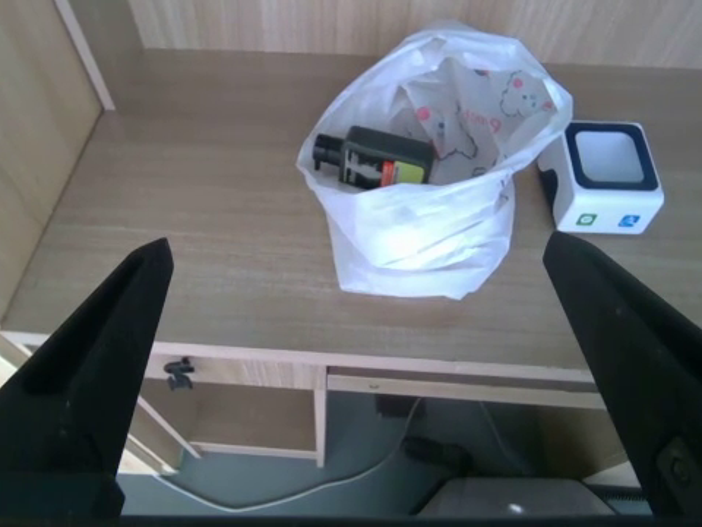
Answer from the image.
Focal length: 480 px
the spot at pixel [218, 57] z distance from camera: 0.68 metres
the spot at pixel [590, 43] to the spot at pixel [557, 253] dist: 0.67 metres
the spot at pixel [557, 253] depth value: 0.13 metres
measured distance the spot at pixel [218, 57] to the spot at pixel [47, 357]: 0.68 metres
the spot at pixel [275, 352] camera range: 0.43 metres
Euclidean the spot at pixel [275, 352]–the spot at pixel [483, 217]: 0.21 metres
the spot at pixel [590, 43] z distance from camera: 0.67 metres
